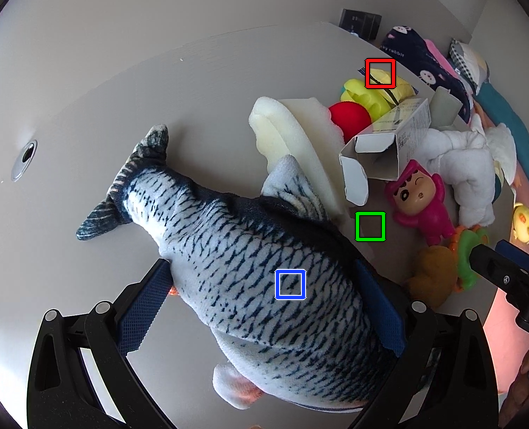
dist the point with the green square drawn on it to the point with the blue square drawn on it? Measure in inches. Somewhere around 3.5 inches.
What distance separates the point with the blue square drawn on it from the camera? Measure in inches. The point with the blue square drawn on it sits about 3.1 inches away.
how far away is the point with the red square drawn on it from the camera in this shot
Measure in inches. 5.7 inches, roughly.
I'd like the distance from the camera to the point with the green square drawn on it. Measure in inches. 5.4 inches or so.
